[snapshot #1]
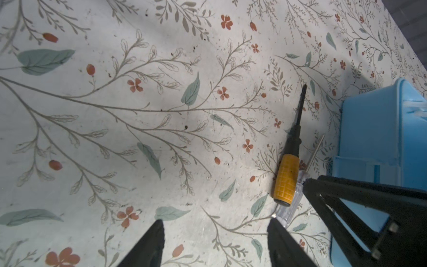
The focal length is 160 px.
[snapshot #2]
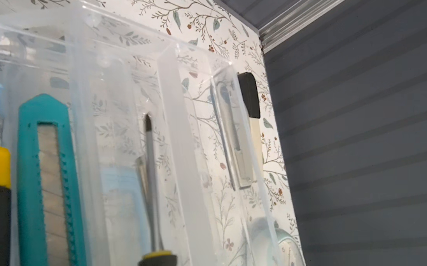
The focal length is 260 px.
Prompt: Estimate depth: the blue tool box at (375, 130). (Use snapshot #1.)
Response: 21.9 cm

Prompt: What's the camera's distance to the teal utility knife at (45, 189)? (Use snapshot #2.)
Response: 13.1 cm

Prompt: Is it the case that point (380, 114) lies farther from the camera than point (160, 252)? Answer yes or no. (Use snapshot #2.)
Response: yes

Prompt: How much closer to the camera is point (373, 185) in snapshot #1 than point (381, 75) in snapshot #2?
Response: 33.0 cm

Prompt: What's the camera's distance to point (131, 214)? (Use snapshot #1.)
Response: 13.5 cm

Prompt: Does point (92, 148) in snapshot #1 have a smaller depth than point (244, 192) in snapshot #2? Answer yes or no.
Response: yes

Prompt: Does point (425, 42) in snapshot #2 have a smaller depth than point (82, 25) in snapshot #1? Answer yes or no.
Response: no

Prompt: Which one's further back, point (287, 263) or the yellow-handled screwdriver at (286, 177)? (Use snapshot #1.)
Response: the yellow-handled screwdriver at (286, 177)

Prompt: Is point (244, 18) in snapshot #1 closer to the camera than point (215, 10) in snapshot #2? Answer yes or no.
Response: yes

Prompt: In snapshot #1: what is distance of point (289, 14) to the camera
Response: 23.8 cm

